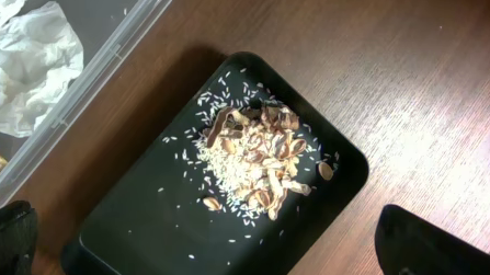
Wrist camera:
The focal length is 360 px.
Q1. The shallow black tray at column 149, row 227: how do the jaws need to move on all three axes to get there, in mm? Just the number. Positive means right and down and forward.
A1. (-58, +211, +205)

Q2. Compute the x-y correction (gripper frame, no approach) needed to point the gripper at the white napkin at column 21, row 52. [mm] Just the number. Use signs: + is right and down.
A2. (-169, +31)

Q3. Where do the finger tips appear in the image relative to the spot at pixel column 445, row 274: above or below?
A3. Above.

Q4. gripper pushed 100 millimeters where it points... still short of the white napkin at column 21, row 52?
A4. Yes.

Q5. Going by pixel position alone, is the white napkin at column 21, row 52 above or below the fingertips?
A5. Above.

